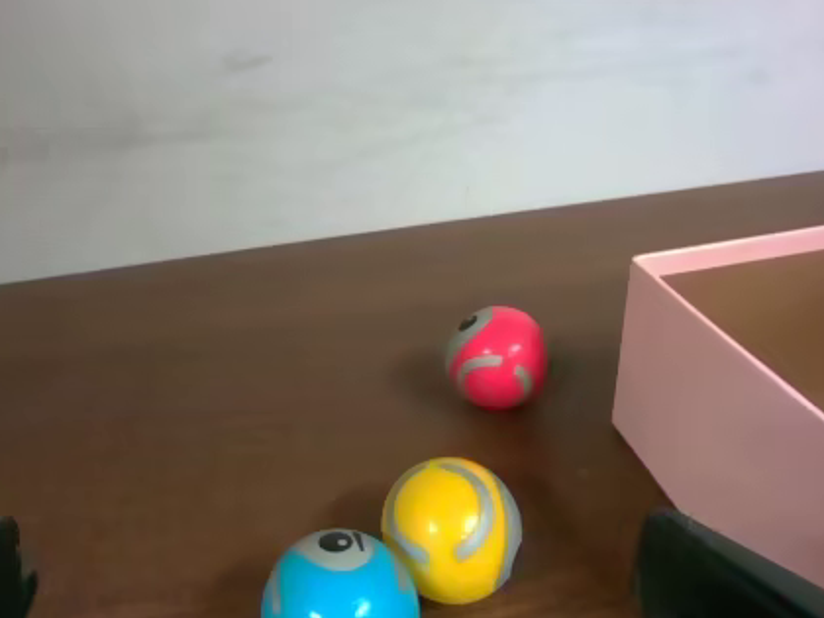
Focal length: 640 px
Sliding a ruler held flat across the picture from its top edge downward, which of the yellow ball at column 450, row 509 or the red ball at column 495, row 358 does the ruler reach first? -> the red ball
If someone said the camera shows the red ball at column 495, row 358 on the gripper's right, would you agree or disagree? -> agree
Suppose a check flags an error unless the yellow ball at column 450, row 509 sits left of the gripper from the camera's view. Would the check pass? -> no
